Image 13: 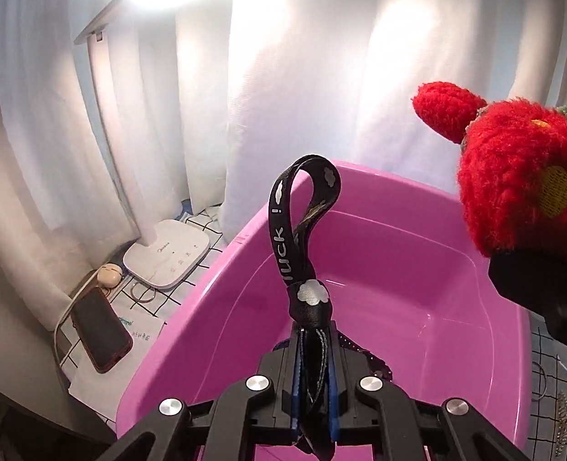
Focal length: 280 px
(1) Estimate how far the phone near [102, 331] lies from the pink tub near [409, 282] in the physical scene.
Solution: around 47.9 cm
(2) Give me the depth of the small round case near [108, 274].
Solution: around 42.5 cm
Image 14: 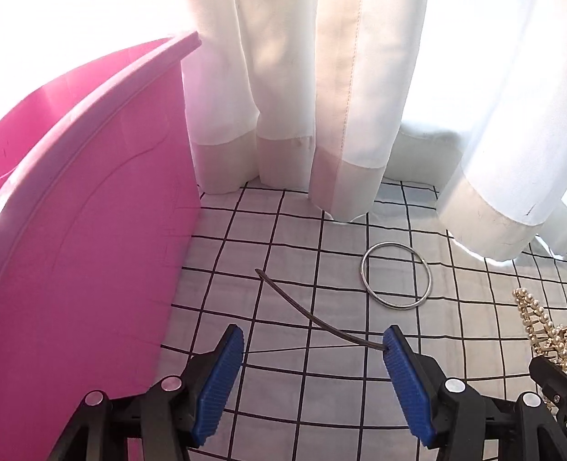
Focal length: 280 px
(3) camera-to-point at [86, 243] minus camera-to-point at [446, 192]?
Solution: around -16.4 cm
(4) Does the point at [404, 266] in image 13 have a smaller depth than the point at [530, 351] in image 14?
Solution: no
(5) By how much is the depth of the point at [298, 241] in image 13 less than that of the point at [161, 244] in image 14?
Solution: 8.8 cm
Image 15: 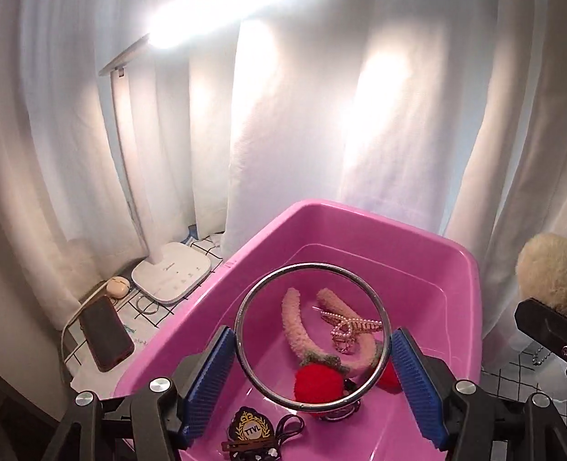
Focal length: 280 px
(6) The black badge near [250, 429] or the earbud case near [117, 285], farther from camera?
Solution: the earbud case
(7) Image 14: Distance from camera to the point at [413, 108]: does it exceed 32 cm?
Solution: no
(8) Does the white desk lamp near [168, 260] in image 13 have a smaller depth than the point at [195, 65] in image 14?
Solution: no
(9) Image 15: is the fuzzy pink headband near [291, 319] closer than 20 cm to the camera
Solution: no
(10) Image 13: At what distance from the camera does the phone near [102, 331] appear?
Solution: around 35.7 cm
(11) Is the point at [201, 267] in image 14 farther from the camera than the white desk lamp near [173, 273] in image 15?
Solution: no
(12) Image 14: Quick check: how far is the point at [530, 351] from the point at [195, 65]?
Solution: around 42.3 cm
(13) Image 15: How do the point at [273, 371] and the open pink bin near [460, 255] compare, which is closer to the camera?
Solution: the open pink bin near [460, 255]
